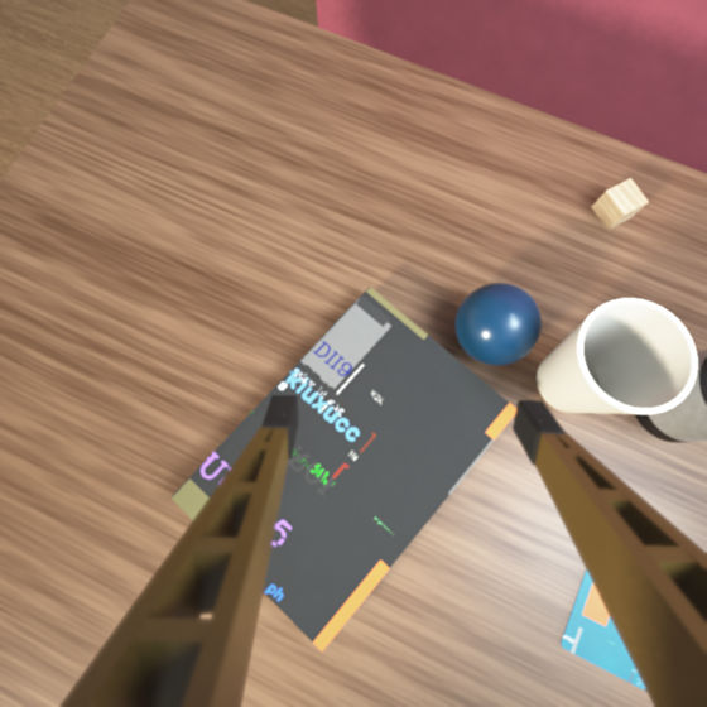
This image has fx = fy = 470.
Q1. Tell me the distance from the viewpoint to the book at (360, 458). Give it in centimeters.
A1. Approximately 30.7cm.

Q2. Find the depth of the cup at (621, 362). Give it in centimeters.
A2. 31.1cm, roughly.

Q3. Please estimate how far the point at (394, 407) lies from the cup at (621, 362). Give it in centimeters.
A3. Roughly 15.5cm in a straight line.

